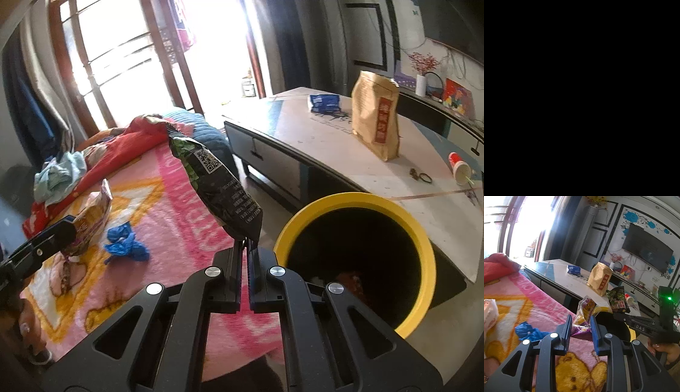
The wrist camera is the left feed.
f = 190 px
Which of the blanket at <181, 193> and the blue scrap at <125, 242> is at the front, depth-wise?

The blue scrap is nearer the lens.

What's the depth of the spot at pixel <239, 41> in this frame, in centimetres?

195 cm from the camera.

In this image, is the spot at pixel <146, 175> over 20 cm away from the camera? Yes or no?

Yes

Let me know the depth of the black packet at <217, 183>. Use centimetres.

Around 9 cm.

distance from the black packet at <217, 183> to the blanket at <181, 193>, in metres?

The distance is about 0.25 m.

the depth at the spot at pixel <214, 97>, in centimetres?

The camera is 249 cm from the spot at pixel <214, 97>.

